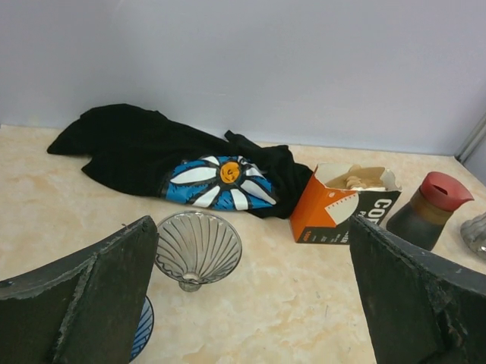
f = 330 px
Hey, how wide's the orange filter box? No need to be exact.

roughly 14 centimeters

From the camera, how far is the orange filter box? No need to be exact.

roughly 48 centimeters

